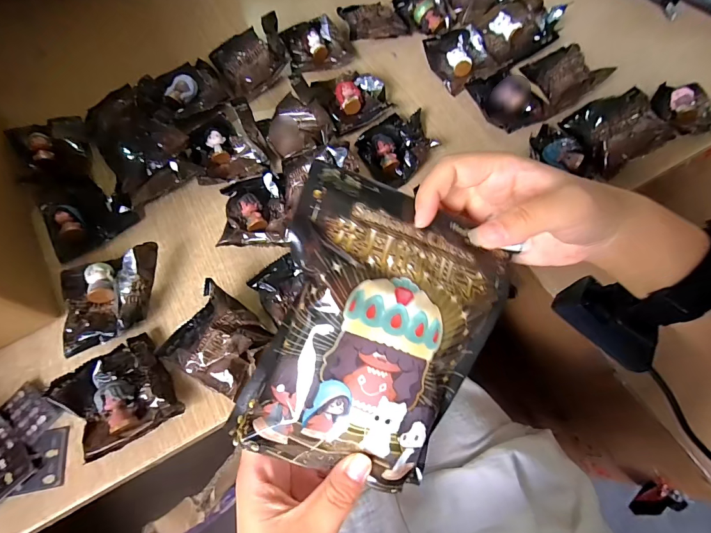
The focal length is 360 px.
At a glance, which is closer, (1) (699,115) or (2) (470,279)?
(2) (470,279)

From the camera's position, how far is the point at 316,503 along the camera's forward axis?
0.190 m

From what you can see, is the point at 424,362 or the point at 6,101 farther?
the point at 6,101

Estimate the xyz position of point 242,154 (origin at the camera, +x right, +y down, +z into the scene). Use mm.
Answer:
(-130, -128, 419)

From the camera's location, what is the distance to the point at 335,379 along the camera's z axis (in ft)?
0.596

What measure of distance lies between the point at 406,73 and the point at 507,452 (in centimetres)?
47.3

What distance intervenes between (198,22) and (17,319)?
47.1 cm

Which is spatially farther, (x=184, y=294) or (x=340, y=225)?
(x=184, y=294)

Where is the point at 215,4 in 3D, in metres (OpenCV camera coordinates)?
(-0.212, -0.396, 0.551)

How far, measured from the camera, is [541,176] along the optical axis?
0.654ft

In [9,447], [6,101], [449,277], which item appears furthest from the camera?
[6,101]

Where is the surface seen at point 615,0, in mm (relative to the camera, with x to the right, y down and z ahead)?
(394, -403, 552)

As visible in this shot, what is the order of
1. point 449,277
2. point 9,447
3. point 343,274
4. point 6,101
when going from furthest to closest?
point 6,101 → point 9,447 → point 449,277 → point 343,274

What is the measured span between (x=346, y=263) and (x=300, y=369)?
0.191 ft

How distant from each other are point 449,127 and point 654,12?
400mm

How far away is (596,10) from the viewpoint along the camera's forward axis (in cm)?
55.7

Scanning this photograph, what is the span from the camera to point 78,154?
39.8 cm

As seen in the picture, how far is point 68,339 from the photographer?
0.327 m

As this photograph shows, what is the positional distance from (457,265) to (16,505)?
15.27 inches

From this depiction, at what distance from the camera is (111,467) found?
11.83 inches

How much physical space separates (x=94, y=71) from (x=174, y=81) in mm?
156

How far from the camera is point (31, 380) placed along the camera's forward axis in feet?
1.060

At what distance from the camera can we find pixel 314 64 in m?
0.479
